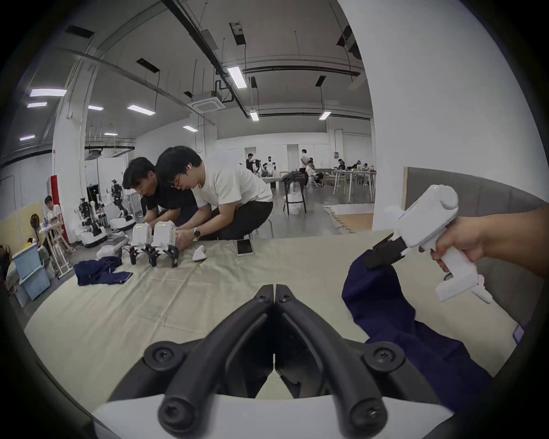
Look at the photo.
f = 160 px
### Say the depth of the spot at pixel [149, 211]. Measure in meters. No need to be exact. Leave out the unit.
1.06

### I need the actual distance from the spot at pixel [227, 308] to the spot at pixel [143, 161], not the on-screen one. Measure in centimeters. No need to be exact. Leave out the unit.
103

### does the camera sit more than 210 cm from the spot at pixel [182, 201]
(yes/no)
no

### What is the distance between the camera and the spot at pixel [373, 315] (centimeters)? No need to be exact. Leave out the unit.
31

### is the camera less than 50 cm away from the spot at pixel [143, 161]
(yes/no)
no

